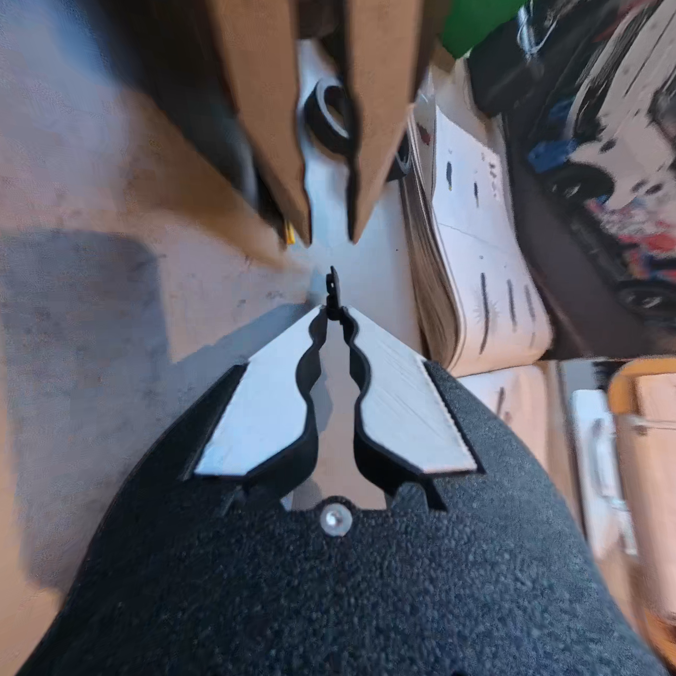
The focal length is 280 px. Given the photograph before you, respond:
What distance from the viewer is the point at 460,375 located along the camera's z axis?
22.7 centimetres

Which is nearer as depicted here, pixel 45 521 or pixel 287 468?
pixel 287 468

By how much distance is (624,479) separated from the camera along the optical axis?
0.33m

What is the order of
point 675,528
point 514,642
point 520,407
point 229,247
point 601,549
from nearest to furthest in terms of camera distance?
point 514,642 → point 229,247 → point 520,407 → point 675,528 → point 601,549

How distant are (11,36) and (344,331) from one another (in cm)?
17.0

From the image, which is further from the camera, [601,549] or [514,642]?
[601,549]

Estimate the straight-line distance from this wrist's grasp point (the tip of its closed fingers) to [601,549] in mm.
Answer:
537

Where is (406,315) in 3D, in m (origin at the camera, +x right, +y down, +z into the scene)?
(0.053, -0.018, 0.219)

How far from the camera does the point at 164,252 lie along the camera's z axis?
12.6 cm

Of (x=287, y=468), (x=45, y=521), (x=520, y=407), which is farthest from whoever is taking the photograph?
(x=520, y=407)

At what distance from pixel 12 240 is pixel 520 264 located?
1.272 feet

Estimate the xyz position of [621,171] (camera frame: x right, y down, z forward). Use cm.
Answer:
(29.2, -17.2, 29.2)

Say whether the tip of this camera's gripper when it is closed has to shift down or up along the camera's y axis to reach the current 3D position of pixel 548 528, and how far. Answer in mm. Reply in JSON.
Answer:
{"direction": "down", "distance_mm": 50}

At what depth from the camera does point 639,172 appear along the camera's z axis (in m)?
0.28

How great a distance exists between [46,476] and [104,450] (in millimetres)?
16

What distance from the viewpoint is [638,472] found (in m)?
0.31

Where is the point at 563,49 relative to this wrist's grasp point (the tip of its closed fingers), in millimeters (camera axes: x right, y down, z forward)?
(270, -330, 186)

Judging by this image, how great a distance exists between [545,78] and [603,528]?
0.61 metres

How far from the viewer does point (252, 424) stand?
0.07 metres

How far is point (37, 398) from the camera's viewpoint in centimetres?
9.7

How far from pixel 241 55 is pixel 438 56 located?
334 mm

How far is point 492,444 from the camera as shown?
0.07 metres

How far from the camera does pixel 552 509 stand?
0.187 ft

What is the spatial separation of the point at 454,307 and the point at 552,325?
0.687 feet

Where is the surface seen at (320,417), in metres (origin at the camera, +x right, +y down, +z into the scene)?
(-0.010, 0.045, 0.162)

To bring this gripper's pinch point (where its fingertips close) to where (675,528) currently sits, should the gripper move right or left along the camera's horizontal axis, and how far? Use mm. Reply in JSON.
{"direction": "right", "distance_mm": 359}

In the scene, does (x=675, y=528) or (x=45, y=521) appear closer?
(x=45, y=521)
